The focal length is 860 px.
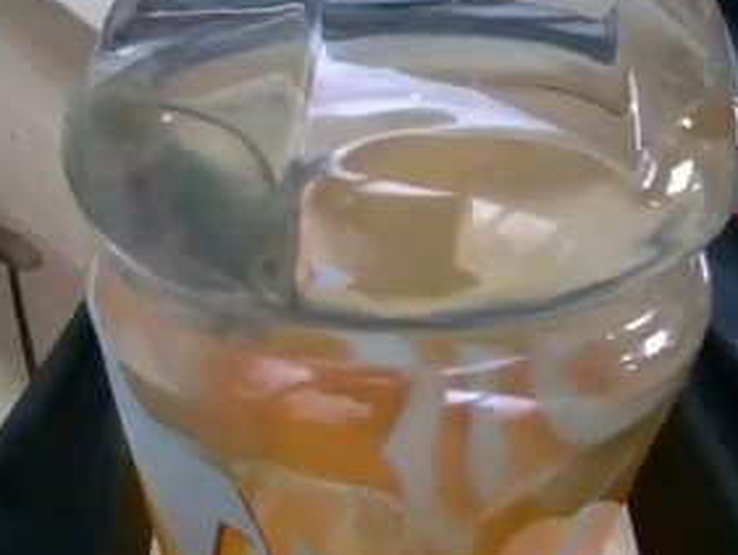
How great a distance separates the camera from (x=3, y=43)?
0.55 metres

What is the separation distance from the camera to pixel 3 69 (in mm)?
559

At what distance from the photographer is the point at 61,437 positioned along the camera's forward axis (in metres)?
0.09

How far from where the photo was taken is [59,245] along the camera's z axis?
575 millimetres

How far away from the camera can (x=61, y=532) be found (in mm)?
75

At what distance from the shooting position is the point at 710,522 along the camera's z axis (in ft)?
0.28
